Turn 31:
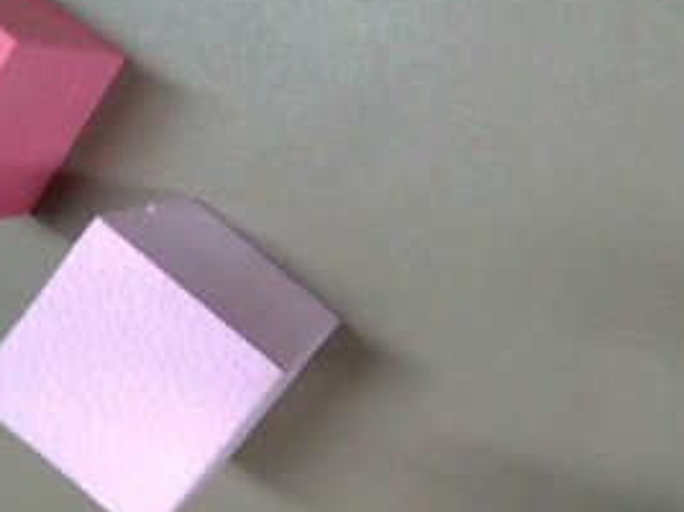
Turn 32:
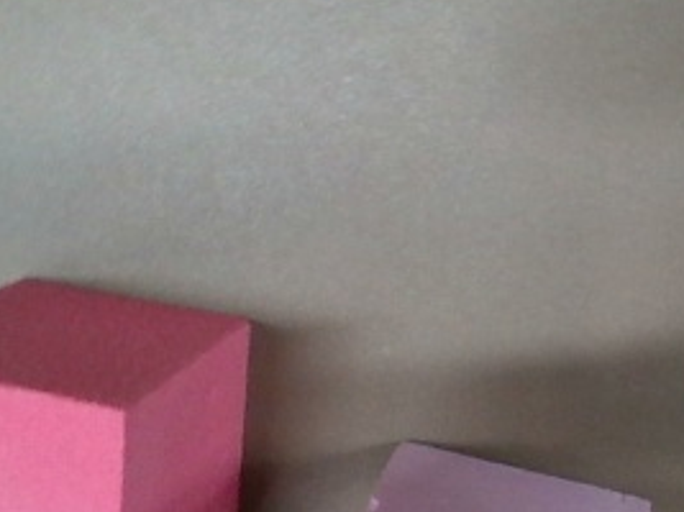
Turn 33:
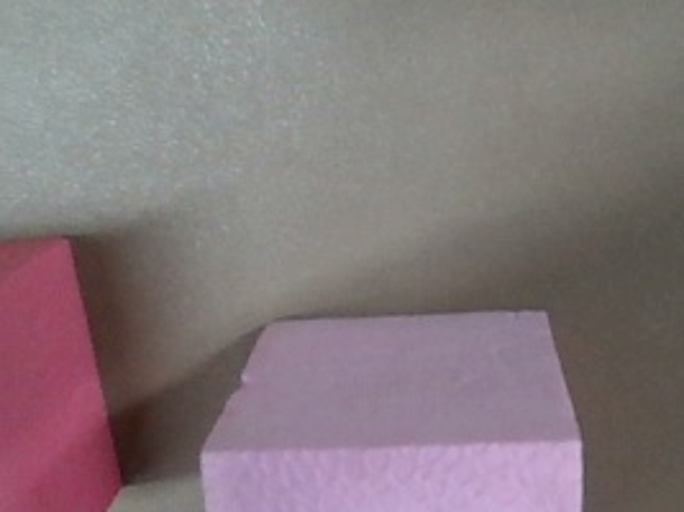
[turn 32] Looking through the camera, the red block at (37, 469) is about 193 mm away.
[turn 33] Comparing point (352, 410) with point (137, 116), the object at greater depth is point (137, 116).
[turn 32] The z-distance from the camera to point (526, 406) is 226 mm.
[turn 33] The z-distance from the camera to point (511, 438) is 157 mm.
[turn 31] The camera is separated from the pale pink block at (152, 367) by 257 mm.
